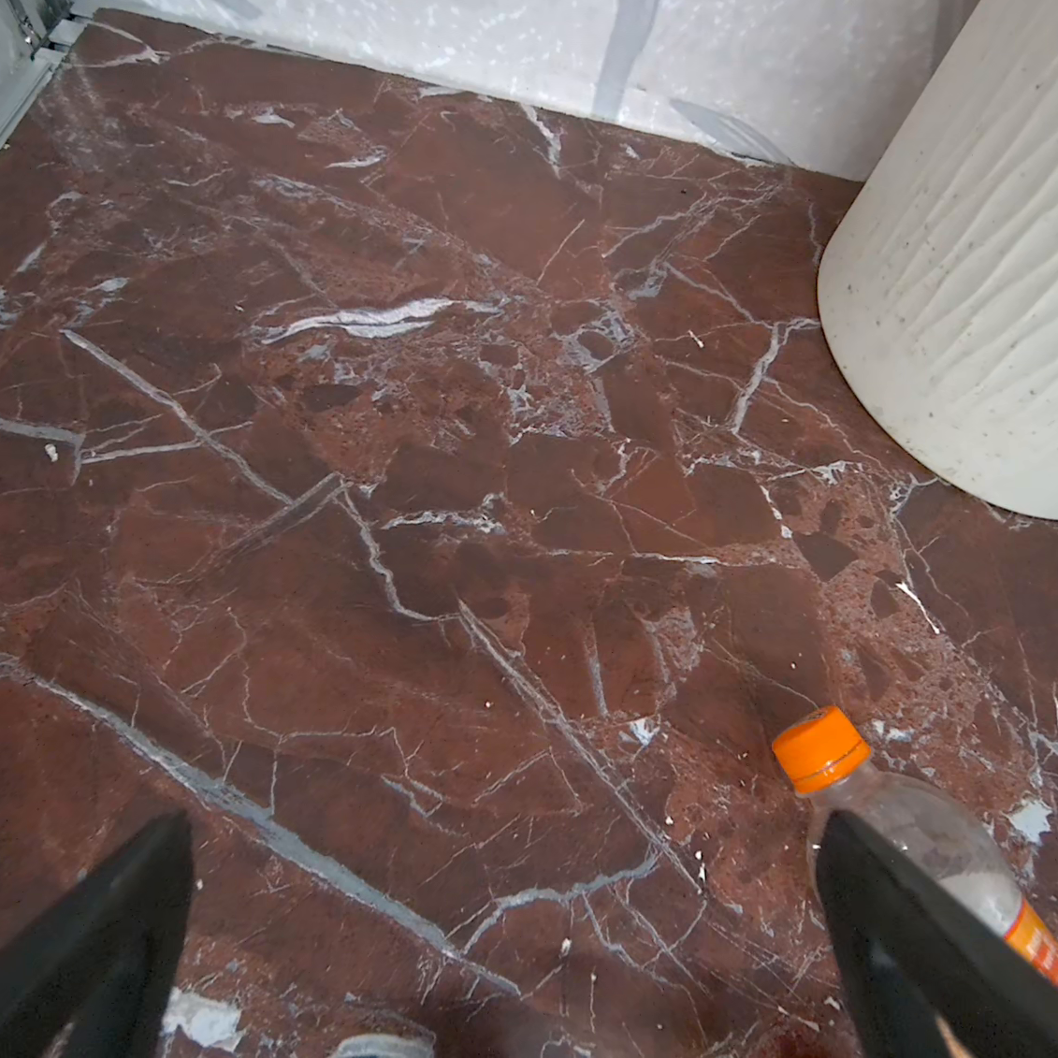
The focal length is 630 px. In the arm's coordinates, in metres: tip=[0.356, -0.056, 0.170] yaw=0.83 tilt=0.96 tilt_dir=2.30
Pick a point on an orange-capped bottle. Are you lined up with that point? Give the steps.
Orange-capped bottle: at (914, 814)
Where the gripper would land if lowered straight down: (435, 855)
Offset right in the image: about 0.159 m
Offset up in the image: about 0.010 m
Image right, in the arm's axes = (cos(yaw), sin(yaw)) = (cos(0.83), sin(0.83)) = (0.675, 0.738)
Image up, in the arm's axes = (-sin(yaw), cos(yaw)) = (-0.738, 0.675)
Move = offset right * image right + offset up * image up = 0.159 * (0.675, 0.738) + 0.010 * (-0.738, 0.675) = (0.100, 0.124) m
New position = tip + move = (0.356, -0.056) + (0.100, 0.124) = (0.456, 0.068) m
Length of the move = sqrt(0.100^2 + 0.124^2) = 0.159 m
Lined up (within 0.02 m)? 0.159 >= 0.02, so no
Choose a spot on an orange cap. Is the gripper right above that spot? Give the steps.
Orange cap: at (820, 747)
Where the gripper would land if lowered straight down: (435, 855)
Offset right in the image: about 0.137 m
Offset up in the image: about 0.031 m
Image right, in the arm's axes = (cos(yaw), sin(yaw)) = (cos(0.83), sin(0.83)) = (0.675, 0.738)
Image up, in the arm's axes = (-sin(yaw), cos(yaw)) = (-0.738, 0.675)
Move = offset right * image right + offset up * image up = 0.137 * (0.675, 0.738) + 0.031 * (-0.738, 0.675) = (0.070, 0.122) m
New position = tip + move = (0.356, -0.056) + (0.070, 0.122) = (0.426, 0.066) m
Length of the move = sqrt(0.070^2 + 0.122^2) = 0.141 m
Lined up (within 0.02 m)? 0.141 >= 0.02, so no
